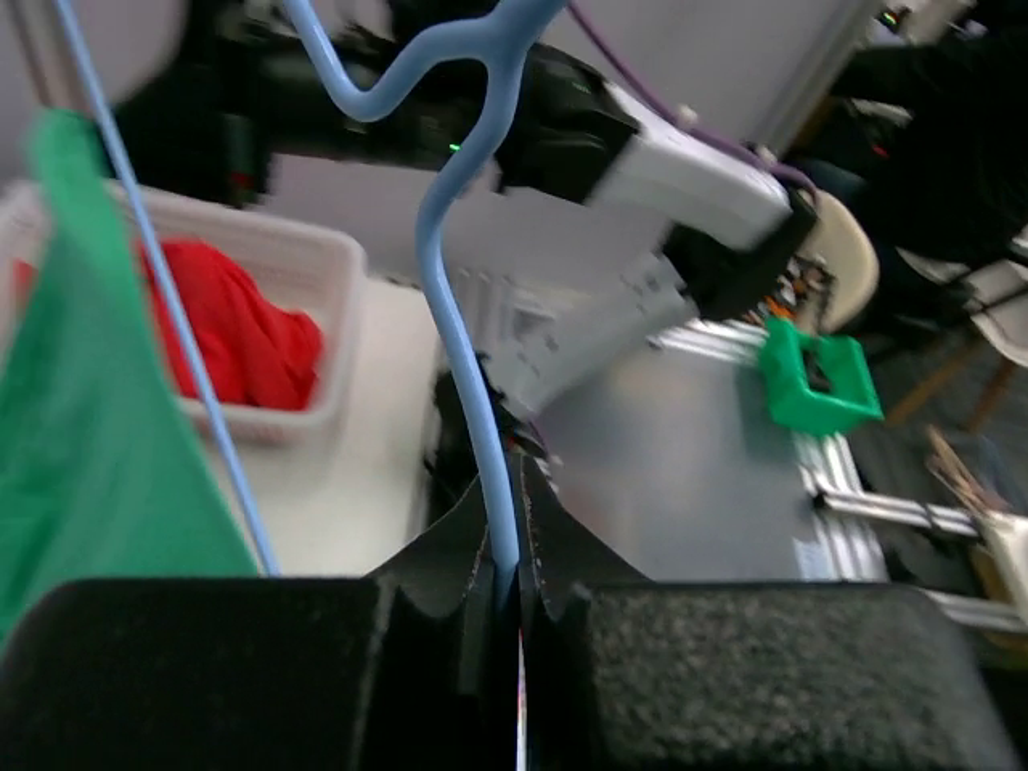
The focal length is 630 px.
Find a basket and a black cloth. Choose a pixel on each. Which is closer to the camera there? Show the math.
Basket: at (305, 265), depth ~ 74.3 cm
Black cloth: at (948, 199), depth ~ 153.4 cm
Depths: 74.3 < 153.4
Closer: basket
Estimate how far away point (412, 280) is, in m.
0.87
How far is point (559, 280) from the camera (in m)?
0.91
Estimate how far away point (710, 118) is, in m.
0.73
